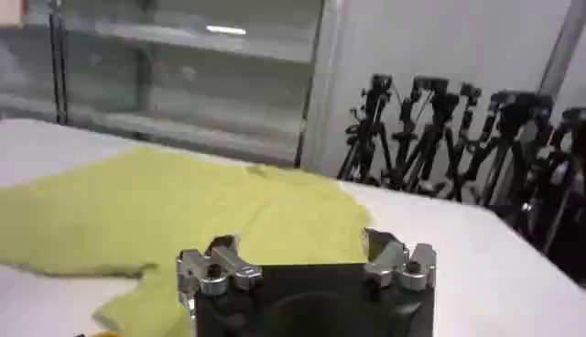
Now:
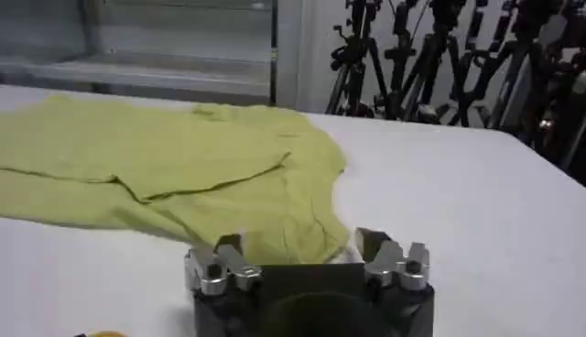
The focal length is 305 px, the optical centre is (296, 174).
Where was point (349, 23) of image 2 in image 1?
[363, 108]
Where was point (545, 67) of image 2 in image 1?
[526, 159]
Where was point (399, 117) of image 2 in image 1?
[402, 188]
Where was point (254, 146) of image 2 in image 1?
[301, 200]
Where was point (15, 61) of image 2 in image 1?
[83, 110]
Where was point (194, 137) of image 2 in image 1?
[256, 189]
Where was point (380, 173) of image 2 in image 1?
[394, 228]
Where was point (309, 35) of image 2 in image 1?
[328, 112]
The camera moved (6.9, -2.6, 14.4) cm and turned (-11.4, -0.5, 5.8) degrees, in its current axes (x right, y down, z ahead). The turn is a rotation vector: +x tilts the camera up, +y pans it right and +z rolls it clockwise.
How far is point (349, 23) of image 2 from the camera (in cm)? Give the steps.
Same point in image 1: (363, 108)
Lens distortion: small
With the camera's turn undone = (363, 108) rotated by (11.4, 0.5, -5.8) degrees = (360, 33)
Disparity in x = 360 − 349 = 11 px
Pixels from centre = 360 − 296 = 64 px
Depth = (focal length × move right − pixels from centre × move ahead) / disparity = (305 × 6.9 − 64 × 14.4) / 11 = (2104.5 − 921.6) / 11 = 1182.9 / 11 = 107.5 cm
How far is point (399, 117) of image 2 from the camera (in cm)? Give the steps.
Same point in image 1: (402, 188)
Lens distortion: small
With the camera's turn undone = (402, 188) rotated by (11.4, 0.5, -5.8) degrees = (404, 116)
Disparity in x = 404 − 399 = 5 px, too small to triangulate
Estimated depth ≈ 107.3 cm
